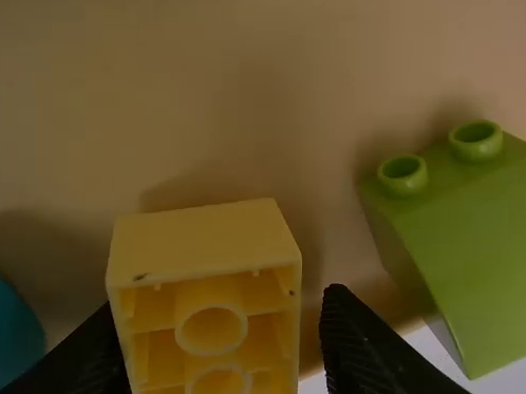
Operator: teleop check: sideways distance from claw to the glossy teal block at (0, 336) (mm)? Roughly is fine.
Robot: left: 41 mm
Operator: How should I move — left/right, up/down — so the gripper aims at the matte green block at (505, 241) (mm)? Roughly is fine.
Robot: right: 48 mm / up: 29 mm
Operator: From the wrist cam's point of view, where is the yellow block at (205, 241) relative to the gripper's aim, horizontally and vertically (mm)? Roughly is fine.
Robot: left: 5 mm / up: 28 mm
